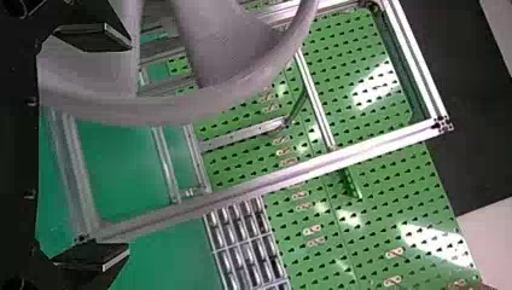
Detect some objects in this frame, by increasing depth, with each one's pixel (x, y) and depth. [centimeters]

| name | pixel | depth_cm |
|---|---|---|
| aluminum profile frame | [85, 216] | 27.9 |
| aluminum profile frame | [437, 122] | 29.9 |
| aluminum profile frame | [163, 152] | 66.2 |
| aluminum profile frame | [324, 126] | 68.7 |
| metal roller track | [245, 253] | 91.7 |
| aluminum profile frame | [203, 180] | 107.1 |
| green perforated metal panel | [388, 221] | 110.2 |
| green perforated metal panel | [275, 100] | 116.7 |
| green perforated metal panel | [179, 64] | 117.4 |

